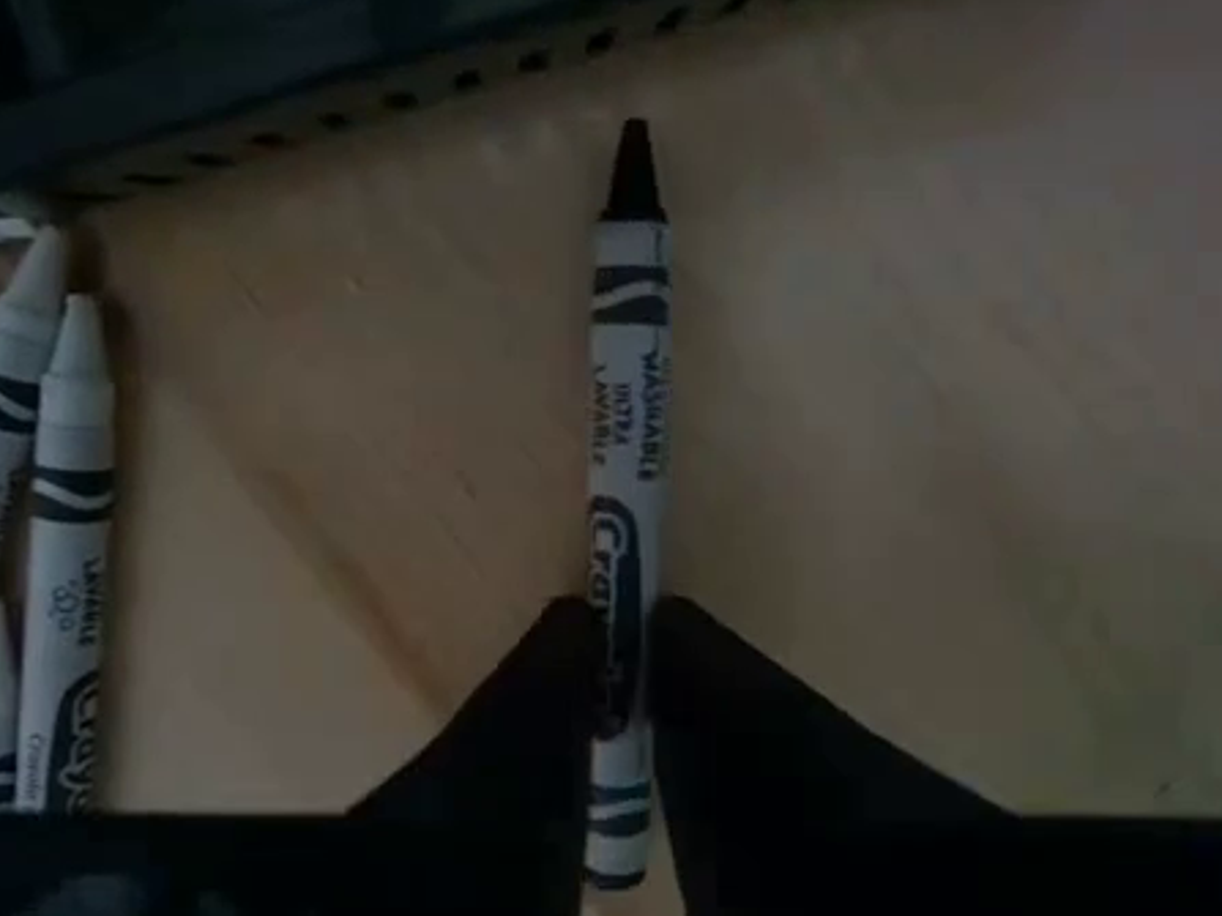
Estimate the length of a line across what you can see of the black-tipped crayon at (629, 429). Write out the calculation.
Actual size ~ 8.9 cm
Opposite edges: (627, 887), (631, 121)
Apparent size = sqrt((631 - 627)**2 + (887 - 121)**2) = 766 px
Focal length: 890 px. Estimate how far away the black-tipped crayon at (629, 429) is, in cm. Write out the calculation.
Distance from the camera = focal length * actual size / apparent size = 890 * 8.9 / 766 = 10.3 cm
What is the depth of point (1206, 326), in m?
0.10
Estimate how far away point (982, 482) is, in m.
0.10
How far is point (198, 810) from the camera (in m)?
0.11
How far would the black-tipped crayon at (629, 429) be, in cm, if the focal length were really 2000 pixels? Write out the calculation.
Distance from the camera = focal length * actual size / apparent size = 2000 * 8.9 / 766 = 23.2 cm
